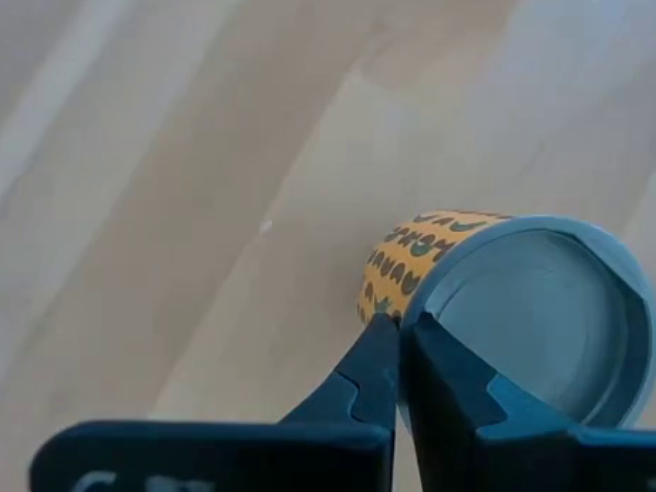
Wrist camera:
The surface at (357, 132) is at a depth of 0.186 meters.
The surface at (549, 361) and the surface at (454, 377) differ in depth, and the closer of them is the surface at (454, 377).
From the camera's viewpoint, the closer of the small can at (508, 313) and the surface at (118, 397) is the small can at (508, 313).
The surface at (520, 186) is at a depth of 0.193 meters.
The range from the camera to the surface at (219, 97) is 0.180 meters.
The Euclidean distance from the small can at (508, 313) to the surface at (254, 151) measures 0.112 meters.
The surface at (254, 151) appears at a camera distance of 0.181 meters.
